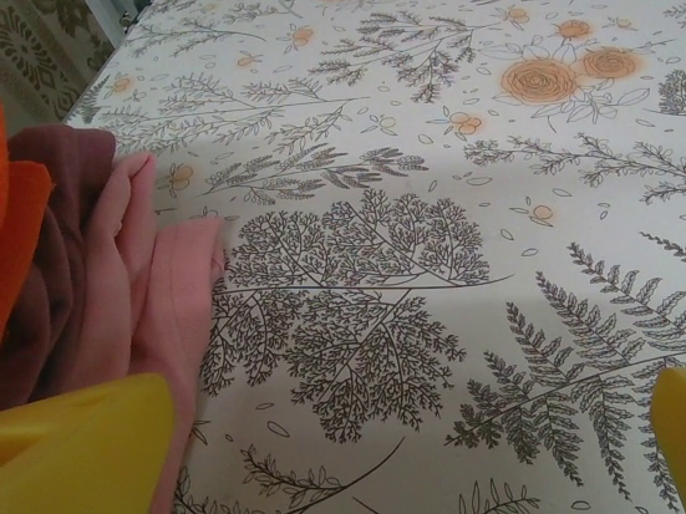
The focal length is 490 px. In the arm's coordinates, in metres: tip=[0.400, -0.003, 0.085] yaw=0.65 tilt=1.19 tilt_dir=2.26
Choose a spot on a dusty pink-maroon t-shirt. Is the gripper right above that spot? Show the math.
Dusty pink-maroon t-shirt: pixel (112, 278)
Spot straight below the gripper: (432, 483)
Error right in the picture ≈ -0.098 m
Error up in the picture ≈ 0.052 m
Picture right, in the arm's axes = (cos(yaw), sin(yaw)) = (cos(0.65), sin(0.65)) = (0.796, 0.605)
Picture up, in the arm's axes = (-sin(yaw), cos(yaw)) = (-0.605, 0.796)
Move = error right × picture right + error up × picture up = -0.098 × (0.796, 0.605) + 0.052 × (-0.605, 0.796) = (-0.109, -0.018) m
Goal = tip + move = (0.400, -0.003) + (-0.109, -0.018) = (0.291, -0.021) m
Distance to move = √((-0.109)² + (-0.018)²) = 0.110 m
Lined up (within 0.02 m)? 0.110 ≥ 0.02, so no
